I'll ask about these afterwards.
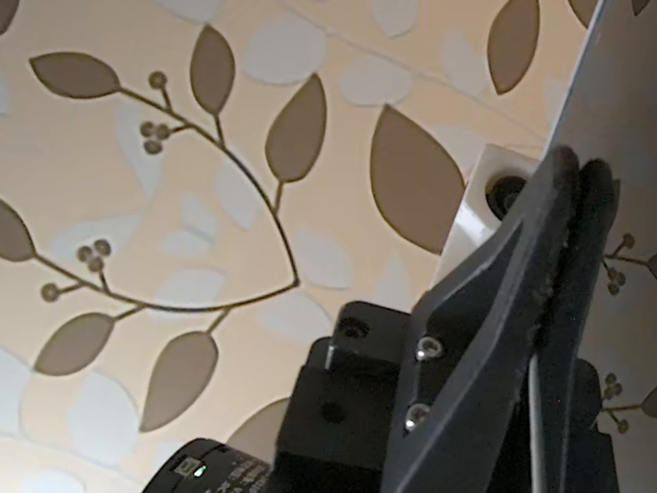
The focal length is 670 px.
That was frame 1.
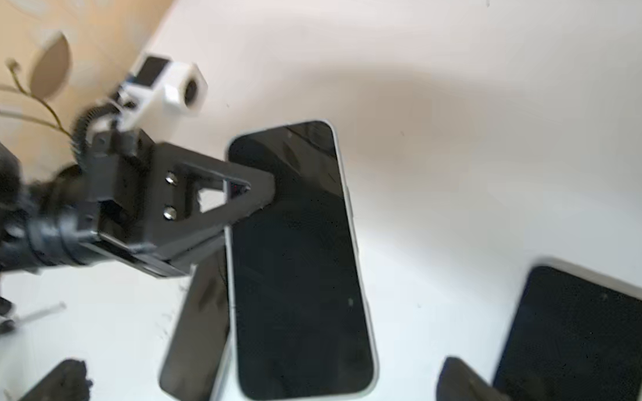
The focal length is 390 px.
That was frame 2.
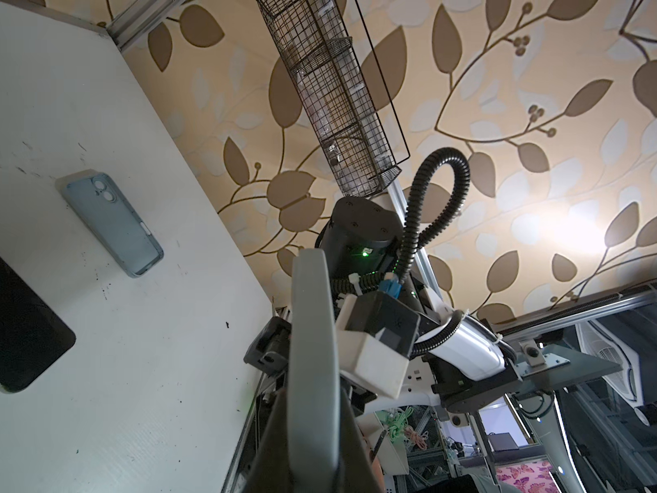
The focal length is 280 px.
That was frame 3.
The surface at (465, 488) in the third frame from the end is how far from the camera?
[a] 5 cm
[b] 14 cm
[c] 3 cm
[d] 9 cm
[b] 14 cm
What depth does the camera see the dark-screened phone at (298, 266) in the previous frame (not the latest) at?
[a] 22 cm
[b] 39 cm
[a] 22 cm
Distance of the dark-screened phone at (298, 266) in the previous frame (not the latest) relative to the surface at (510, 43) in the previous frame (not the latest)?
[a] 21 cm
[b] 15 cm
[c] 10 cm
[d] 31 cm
[d] 31 cm
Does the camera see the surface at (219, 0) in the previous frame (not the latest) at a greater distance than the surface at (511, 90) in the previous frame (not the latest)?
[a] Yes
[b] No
[a] Yes
